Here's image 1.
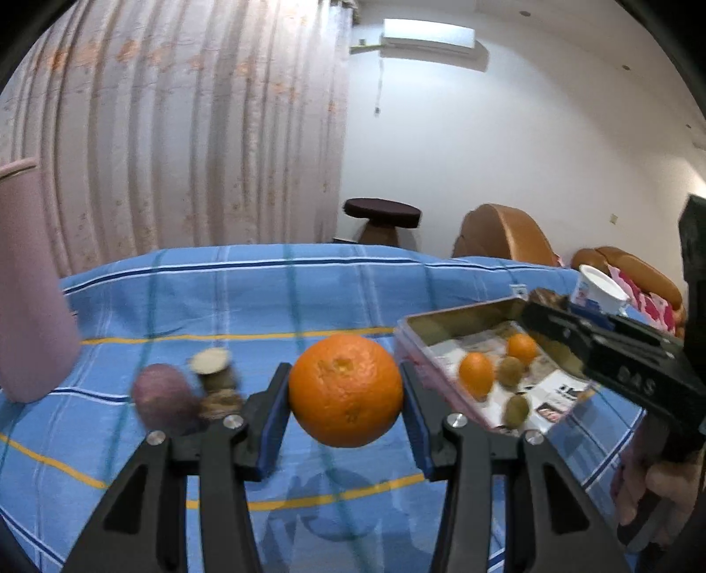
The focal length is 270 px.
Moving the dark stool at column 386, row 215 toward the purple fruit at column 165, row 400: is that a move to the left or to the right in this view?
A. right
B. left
B

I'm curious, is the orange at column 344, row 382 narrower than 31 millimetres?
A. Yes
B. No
B

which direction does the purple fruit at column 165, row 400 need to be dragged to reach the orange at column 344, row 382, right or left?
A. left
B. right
B

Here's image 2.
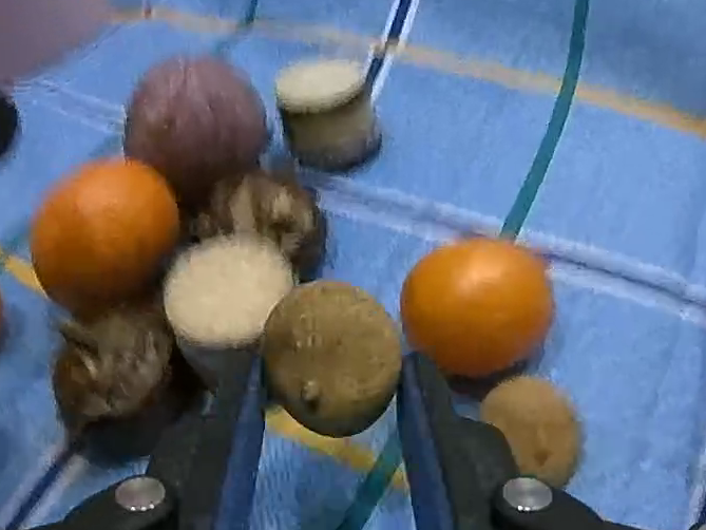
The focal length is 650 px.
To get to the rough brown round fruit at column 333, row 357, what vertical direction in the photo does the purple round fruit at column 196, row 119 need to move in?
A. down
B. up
A

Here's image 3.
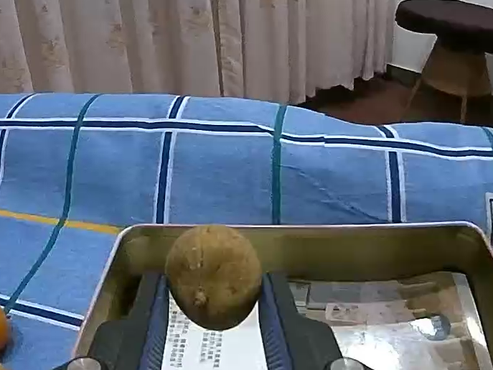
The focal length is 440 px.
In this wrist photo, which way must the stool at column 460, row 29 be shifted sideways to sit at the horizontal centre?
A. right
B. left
B

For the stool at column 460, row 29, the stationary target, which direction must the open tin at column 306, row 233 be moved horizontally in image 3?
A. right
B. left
A

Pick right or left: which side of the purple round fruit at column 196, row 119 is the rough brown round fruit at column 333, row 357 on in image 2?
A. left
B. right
B

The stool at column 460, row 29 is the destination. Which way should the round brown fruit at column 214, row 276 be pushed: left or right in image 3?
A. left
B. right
B

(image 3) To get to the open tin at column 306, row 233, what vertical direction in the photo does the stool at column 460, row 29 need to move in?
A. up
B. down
B

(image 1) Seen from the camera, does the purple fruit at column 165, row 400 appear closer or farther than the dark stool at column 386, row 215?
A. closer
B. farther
A

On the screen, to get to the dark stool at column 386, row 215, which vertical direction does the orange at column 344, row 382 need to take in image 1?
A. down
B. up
B

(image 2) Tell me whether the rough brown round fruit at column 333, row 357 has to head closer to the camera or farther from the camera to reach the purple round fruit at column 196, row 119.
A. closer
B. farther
B

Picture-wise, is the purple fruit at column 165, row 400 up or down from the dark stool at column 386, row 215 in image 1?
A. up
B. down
B

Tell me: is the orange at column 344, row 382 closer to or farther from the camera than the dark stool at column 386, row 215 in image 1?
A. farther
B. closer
B

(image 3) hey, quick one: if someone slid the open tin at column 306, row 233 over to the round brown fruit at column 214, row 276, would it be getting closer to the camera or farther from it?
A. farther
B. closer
B

